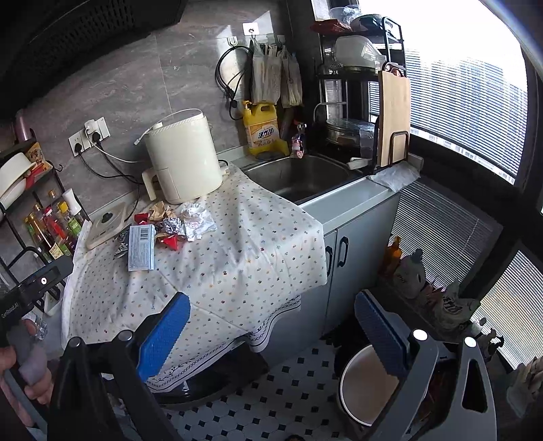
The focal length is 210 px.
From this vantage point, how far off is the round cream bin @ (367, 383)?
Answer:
~489mm
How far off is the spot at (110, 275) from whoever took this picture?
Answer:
~418mm
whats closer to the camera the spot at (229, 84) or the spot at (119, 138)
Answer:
the spot at (119, 138)
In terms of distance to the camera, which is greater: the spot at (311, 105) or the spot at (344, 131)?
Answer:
the spot at (311, 105)
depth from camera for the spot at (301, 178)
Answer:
~841mm
